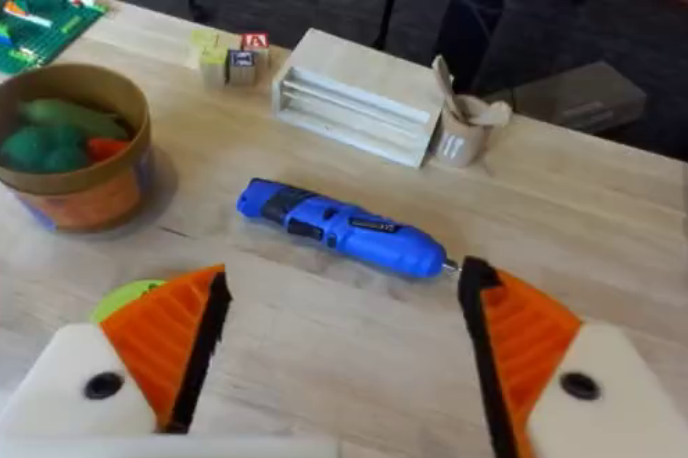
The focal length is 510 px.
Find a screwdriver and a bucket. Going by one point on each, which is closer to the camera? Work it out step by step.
Screwdriver: at (341, 229), depth ≈ 47.3 cm
Bucket: at (60, 146), depth ≈ 42.0 cm
Depths: 42.0 < 47.3
Closer: bucket
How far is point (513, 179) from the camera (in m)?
0.584
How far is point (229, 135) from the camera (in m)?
0.575
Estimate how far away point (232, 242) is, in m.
0.502
